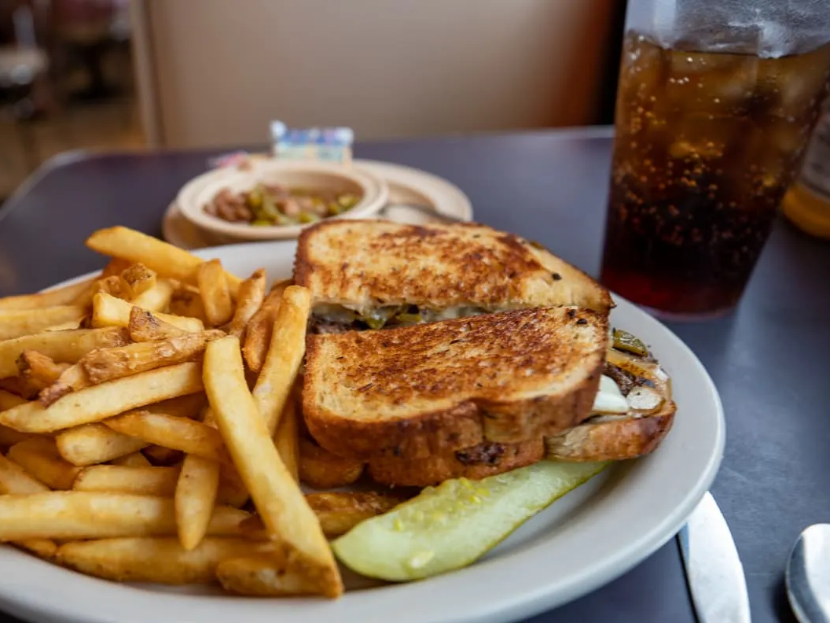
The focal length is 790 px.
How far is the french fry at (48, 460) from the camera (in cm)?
26.0
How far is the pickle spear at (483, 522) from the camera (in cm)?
23.8
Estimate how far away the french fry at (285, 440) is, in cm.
26.3
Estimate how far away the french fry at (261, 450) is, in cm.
22.9
